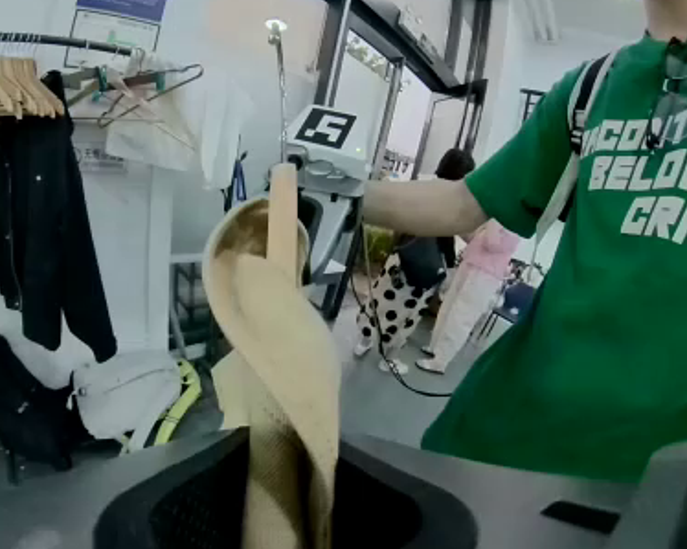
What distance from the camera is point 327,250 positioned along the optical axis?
0.23m

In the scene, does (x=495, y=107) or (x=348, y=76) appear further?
(x=495, y=107)

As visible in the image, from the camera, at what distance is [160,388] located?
92.8 centimetres

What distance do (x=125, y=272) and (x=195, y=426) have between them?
2.540 feet

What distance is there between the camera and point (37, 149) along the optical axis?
363mm

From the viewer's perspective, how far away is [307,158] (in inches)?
10.18

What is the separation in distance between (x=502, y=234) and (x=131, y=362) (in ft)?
8.05

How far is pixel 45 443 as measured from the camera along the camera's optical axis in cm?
46.0

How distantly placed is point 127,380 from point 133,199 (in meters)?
0.74

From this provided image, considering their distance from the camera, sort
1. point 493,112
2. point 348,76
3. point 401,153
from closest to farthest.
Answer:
point 348,76 < point 401,153 < point 493,112

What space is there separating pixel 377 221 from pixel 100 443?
1.32 metres

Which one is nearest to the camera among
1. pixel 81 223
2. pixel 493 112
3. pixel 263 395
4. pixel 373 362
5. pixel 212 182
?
pixel 263 395

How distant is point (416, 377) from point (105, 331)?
2018 millimetres

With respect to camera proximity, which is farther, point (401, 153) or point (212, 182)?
point (401, 153)

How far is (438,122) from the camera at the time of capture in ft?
9.11

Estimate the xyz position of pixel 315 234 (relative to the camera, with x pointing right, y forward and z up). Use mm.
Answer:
(-24, 236, 35)

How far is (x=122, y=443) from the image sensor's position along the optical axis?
0.77m

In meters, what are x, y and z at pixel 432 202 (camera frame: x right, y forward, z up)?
(0.123, 0.384, 0.097)

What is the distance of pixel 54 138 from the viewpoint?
0.38 meters

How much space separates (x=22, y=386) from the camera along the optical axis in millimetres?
511

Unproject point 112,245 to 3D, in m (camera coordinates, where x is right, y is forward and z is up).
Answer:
(-0.837, 0.796, 0.126)

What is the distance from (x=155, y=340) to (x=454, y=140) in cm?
319.4
